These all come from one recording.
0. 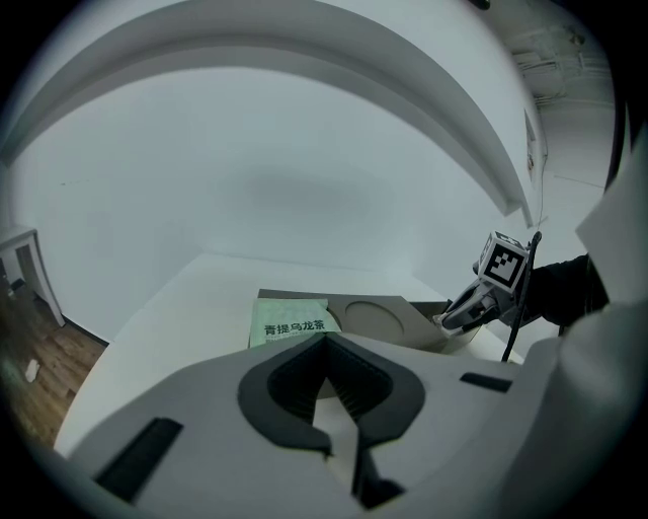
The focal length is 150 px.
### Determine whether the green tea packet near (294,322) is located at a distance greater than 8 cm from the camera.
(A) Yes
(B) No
(A) Yes

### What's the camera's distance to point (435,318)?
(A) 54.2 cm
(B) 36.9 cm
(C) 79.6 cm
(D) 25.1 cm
(D) 25.1 cm

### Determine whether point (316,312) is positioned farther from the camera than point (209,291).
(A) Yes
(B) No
(B) No

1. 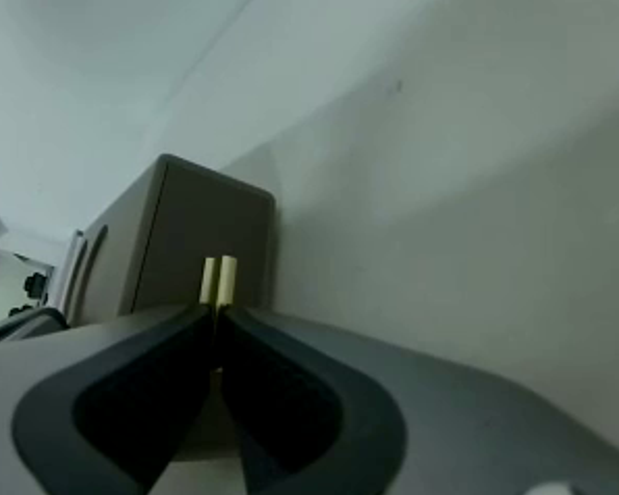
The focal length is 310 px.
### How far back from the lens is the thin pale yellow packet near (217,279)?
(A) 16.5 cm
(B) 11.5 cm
(B) 11.5 cm

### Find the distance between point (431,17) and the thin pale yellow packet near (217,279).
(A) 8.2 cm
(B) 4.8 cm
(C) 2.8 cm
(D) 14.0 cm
(D) 14.0 cm

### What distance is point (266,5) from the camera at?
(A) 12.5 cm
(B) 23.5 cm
(B) 23.5 cm

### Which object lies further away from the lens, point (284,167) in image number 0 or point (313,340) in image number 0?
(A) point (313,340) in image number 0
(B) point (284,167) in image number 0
(B) point (284,167) in image number 0

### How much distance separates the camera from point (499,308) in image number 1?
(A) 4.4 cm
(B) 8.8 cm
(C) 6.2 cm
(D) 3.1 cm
(B) 8.8 cm

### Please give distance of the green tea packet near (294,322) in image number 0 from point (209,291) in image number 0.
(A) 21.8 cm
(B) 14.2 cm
(A) 21.8 cm

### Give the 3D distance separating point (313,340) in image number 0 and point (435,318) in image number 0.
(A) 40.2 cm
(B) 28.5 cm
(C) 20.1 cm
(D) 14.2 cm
(B) 28.5 cm

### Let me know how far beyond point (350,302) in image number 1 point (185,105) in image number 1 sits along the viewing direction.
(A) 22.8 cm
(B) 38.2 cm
(A) 22.8 cm

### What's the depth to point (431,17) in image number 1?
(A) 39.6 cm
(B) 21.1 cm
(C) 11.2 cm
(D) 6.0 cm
(C) 11.2 cm

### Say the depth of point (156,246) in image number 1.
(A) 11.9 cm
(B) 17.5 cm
(A) 11.9 cm

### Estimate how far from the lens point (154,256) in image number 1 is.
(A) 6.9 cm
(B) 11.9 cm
(B) 11.9 cm

